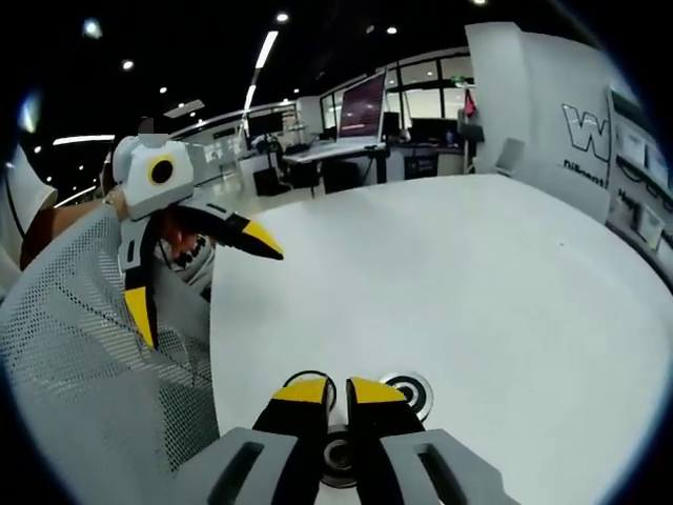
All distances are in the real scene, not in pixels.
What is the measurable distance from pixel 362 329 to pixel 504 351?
5.36 inches

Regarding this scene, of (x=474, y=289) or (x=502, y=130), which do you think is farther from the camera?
(x=502, y=130)

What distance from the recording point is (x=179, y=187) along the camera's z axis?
0.541ft

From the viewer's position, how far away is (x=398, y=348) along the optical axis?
0.174 m

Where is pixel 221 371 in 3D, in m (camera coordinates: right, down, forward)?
(-0.107, 0.093, 0.165)

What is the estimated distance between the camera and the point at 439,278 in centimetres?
24.2

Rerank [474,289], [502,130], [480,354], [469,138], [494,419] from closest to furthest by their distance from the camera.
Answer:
[494,419]
[480,354]
[474,289]
[502,130]
[469,138]

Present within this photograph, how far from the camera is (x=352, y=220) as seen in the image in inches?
15.69

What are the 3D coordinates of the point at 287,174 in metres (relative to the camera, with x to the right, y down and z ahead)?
(-0.849, -1.549, 3.357)

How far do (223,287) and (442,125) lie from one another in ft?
10.010

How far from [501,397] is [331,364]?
0.143 metres

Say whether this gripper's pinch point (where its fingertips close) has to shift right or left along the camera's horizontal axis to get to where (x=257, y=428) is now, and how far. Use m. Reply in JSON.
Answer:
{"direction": "left", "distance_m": 0.031}

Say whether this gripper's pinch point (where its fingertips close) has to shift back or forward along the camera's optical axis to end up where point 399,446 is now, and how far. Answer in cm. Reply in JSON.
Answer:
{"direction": "back", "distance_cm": 7.8}

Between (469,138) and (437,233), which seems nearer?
(437,233)

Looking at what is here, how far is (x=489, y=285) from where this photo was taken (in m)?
0.220

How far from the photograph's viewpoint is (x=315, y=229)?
0.381m

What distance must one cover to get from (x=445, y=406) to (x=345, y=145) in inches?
28.33

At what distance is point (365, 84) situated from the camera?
20.78 inches

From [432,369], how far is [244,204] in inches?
135.01

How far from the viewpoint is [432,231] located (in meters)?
0.338

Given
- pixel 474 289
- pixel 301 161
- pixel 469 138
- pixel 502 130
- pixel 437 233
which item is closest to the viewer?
pixel 474 289

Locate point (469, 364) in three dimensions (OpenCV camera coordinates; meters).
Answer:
(0.107, 0.079, 0.148)

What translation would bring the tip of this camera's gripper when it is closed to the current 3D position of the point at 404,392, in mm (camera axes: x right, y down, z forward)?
(38, 18, -2)

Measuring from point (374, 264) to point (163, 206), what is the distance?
25.4 centimetres

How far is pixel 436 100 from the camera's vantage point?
7.897 ft

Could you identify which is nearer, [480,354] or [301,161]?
[480,354]

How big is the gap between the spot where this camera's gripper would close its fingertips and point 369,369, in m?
0.045
